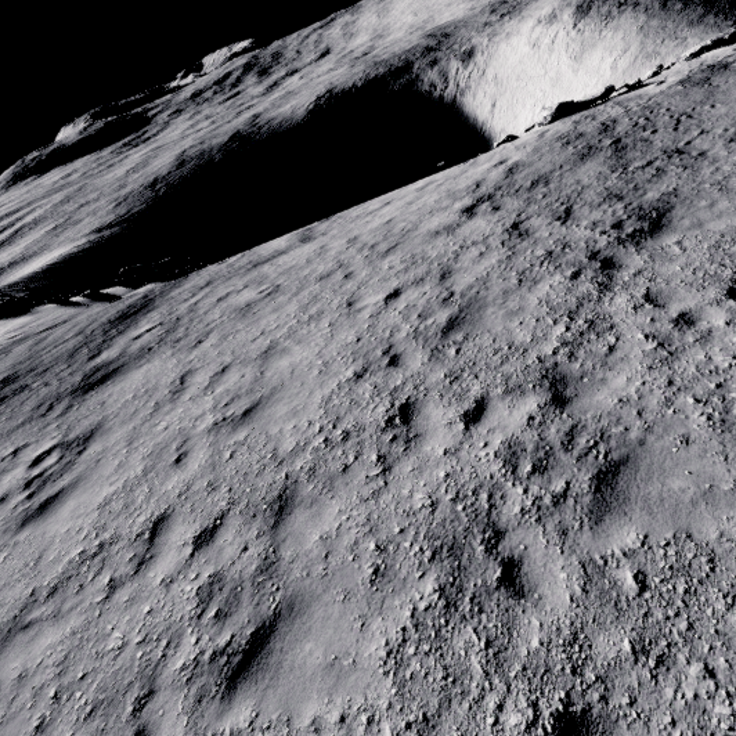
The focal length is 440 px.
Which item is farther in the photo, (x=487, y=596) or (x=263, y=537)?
(x=263, y=537)

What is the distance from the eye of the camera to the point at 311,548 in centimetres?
547

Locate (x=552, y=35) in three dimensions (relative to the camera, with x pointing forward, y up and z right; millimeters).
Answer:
(67074, 50716, 28199)

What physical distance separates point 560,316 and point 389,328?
10.1ft

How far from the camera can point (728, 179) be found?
8413mm

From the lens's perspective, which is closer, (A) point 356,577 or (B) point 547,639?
(B) point 547,639

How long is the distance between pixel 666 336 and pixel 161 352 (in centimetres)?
1093

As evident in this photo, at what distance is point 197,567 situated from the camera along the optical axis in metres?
5.87

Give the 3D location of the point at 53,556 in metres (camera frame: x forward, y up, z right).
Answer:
(7.02, -2.97, -4.94)

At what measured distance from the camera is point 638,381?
564 cm

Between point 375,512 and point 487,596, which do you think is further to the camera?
point 375,512

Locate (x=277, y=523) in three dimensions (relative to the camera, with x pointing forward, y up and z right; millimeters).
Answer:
(5952, -2087, -1211)

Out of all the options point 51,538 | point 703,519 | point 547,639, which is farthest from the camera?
point 51,538

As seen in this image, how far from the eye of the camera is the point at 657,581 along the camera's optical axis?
155 inches

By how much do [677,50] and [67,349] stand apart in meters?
71.3

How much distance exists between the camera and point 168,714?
15.0 feet

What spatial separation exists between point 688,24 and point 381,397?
75098 mm

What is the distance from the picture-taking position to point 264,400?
8.22 metres

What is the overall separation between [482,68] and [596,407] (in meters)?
88.7

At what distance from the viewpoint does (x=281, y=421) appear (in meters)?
7.59

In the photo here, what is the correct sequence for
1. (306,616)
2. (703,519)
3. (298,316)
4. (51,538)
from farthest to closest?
(298,316)
(51,538)
(306,616)
(703,519)

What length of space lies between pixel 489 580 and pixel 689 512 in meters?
2.05

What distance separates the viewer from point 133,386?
34.7 feet
